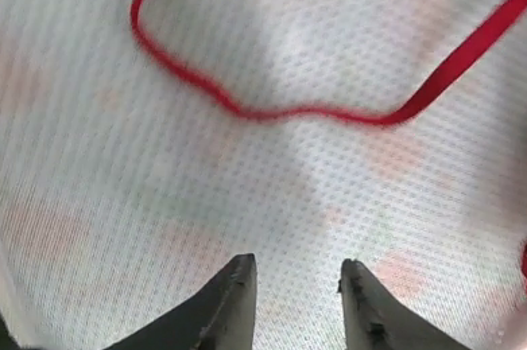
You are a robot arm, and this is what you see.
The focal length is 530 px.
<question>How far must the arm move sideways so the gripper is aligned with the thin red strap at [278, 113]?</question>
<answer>It's 6 millimetres to the left.</answer>
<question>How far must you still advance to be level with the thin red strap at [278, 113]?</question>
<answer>36 millimetres more.</answer>
